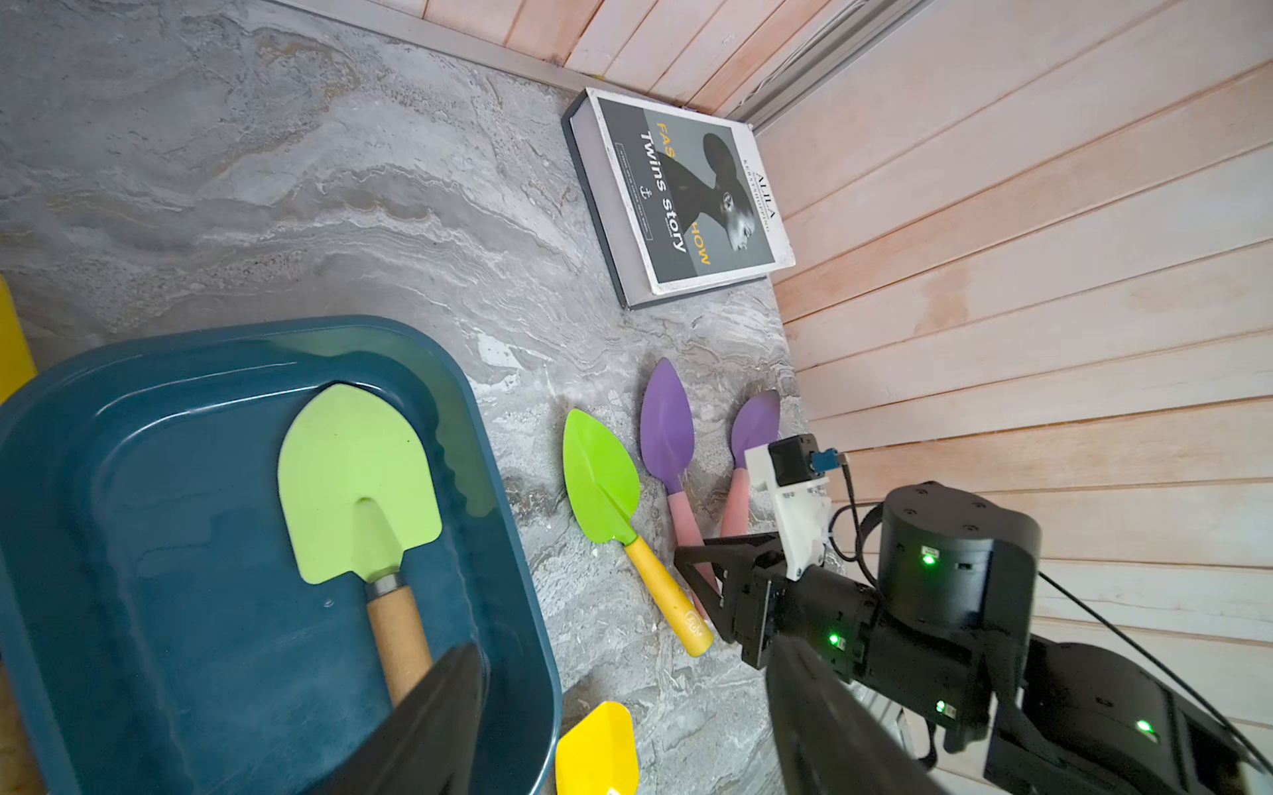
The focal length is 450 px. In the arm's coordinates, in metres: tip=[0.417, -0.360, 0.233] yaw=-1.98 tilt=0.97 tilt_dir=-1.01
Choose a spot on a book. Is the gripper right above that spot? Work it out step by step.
Book: at (687, 222)
Where the gripper would land: (396, 590)
Error right in the picture ≈ 0.211 m
Error up in the picture ≈ 0.298 m
Picture right, in the arm's axes = (cos(yaw), sin(yaw)) = (cos(-1.98), sin(-1.98)) = (-0.398, -0.917)
Picture up, in the arm's axes = (-sin(yaw), cos(yaw)) = (0.917, -0.398)
Move = error right · picture right + error up · picture up = 0.211 · (-0.398, -0.917) + 0.298 · (0.917, -0.398) = (0.189, -0.312) m
New position = tip + move = (0.417, -0.360) + (0.189, -0.312) = (0.606, -0.672) m
Length of the move = √(0.189² + (-0.312)²) = 0.365 m
Lined up (within 0.02 m)? 0.365 ≥ 0.02, so no
